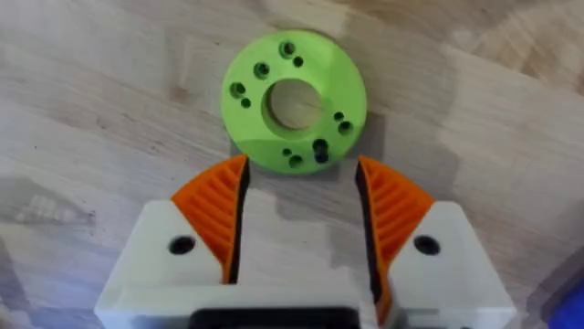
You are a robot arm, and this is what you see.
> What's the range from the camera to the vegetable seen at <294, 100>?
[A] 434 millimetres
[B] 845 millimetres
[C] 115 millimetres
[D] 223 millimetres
D
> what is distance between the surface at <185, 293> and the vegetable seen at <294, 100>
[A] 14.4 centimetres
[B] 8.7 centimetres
A
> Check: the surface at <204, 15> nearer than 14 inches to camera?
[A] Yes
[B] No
A
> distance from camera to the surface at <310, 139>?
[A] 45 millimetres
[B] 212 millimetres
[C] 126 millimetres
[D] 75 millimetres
B
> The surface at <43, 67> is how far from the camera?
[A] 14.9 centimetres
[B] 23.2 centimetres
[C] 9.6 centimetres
B
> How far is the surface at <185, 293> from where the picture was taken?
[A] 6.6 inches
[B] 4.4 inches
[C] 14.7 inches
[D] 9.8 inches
B
